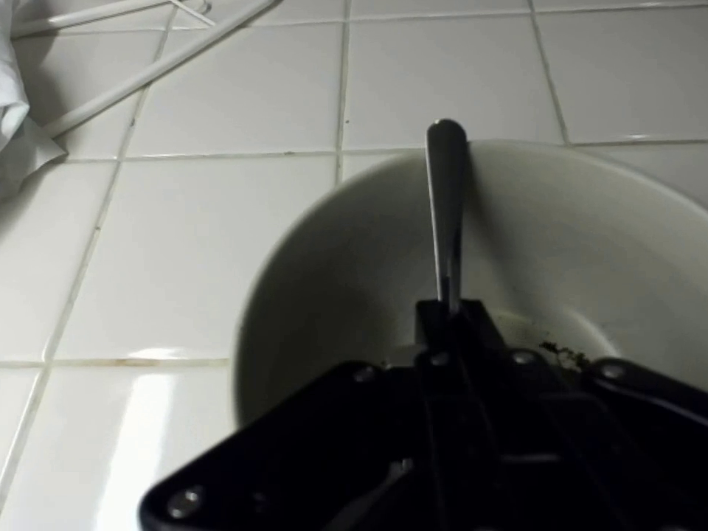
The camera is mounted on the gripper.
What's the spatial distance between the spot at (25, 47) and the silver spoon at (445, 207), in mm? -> about 310 mm
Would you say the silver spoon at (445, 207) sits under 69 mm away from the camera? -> no
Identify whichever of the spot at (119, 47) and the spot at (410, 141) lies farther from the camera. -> the spot at (119, 47)
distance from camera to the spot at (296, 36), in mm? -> about 327 mm
